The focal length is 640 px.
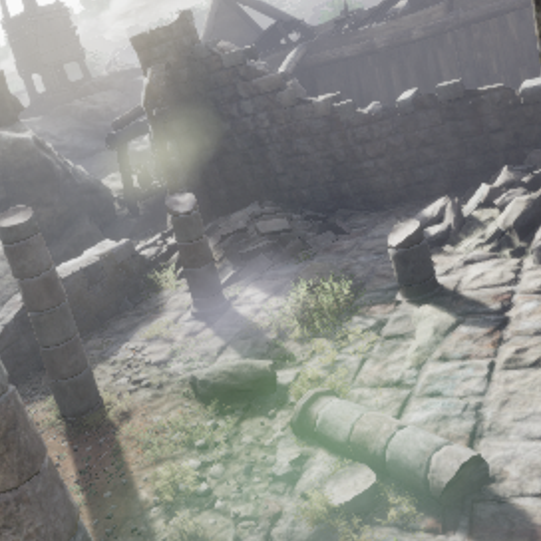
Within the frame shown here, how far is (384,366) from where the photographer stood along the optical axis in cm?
866

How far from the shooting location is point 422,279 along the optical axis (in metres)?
10.1

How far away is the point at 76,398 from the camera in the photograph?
28.6 feet

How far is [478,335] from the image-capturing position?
878 centimetres

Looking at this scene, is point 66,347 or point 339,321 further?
point 339,321

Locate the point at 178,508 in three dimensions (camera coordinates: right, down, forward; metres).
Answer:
(-1.03, 2.49, 6.88)

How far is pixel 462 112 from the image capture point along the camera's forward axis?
13.9 m

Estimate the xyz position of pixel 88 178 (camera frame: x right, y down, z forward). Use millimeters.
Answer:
(-6307, -3214, 20973)

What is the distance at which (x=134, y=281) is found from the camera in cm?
1383

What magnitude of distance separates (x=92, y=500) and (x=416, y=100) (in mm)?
10624

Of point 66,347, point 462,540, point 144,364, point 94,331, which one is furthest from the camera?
point 94,331

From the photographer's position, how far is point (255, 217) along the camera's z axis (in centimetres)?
1490

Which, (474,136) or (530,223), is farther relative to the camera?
(474,136)

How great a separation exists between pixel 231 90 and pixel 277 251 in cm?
463

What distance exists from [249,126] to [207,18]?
11.0 meters

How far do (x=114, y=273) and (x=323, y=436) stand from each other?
23.8 feet

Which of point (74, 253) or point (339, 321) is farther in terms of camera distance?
point (74, 253)

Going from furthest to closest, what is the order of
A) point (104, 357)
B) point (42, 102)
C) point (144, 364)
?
point (42, 102) → point (104, 357) → point (144, 364)

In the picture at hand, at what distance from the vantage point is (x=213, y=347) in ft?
34.9

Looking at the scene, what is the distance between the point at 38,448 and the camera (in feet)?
11.9

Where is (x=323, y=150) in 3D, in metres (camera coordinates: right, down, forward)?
(1.17, -2.95, 15.41)

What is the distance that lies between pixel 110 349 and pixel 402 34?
13.5 m

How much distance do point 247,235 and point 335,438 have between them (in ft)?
24.9
